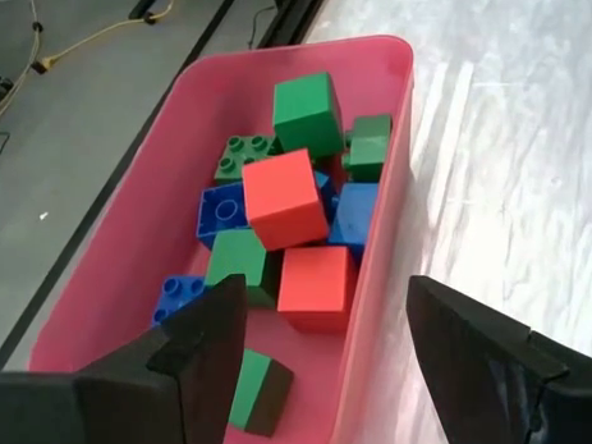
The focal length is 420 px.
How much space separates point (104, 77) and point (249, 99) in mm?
2276

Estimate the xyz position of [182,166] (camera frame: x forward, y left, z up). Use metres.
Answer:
(0.232, 0.065, 0.031)

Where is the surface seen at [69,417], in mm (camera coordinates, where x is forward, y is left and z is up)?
(36, 20, -18)

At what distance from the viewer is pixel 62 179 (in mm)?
1814

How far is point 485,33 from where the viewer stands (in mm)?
270

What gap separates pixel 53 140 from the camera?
6.595 feet

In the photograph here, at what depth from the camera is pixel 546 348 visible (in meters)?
0.067

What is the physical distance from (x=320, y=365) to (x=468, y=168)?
0.128 m

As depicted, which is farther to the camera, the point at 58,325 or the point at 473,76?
the point at 473,76

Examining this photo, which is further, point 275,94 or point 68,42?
point 68,42

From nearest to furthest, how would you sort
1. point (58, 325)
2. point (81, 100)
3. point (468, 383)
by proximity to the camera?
point (468, 383) < point (58, 325) < point (81, 100)

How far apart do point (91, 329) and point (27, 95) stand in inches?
108.69

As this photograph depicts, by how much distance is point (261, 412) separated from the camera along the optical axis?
165 millimetres

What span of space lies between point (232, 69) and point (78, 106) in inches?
87.68

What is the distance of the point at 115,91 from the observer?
2060 millimetres

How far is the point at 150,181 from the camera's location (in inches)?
8.36

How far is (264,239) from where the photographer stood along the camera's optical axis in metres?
0.183

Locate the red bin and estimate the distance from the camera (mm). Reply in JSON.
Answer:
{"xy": [377, 69], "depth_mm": 206}
